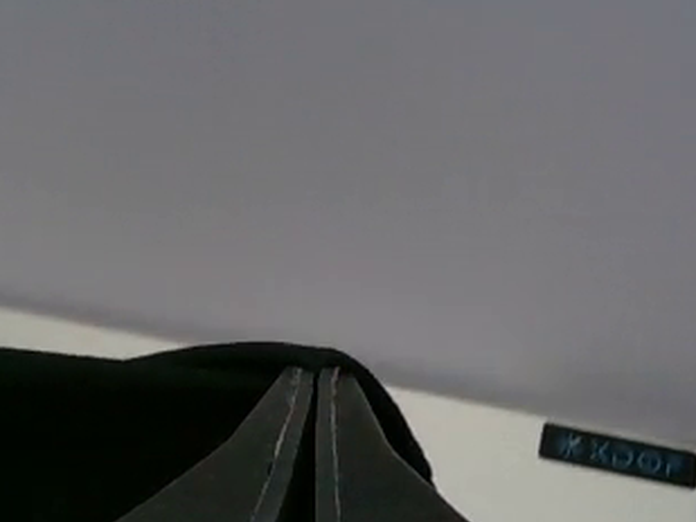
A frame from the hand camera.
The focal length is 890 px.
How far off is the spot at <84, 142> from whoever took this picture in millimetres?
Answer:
approx. 628 mm
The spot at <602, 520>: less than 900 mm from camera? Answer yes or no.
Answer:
yes
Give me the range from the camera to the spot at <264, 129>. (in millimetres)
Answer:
approx. 576 mm
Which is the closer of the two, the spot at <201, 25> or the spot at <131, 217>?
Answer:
the spot at <201, 25>
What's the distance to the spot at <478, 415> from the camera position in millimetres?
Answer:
approx. 663 mm
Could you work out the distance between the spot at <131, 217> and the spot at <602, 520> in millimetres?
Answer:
approx. 403 mm
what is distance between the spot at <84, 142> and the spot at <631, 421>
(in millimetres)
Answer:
approx. 452 mm
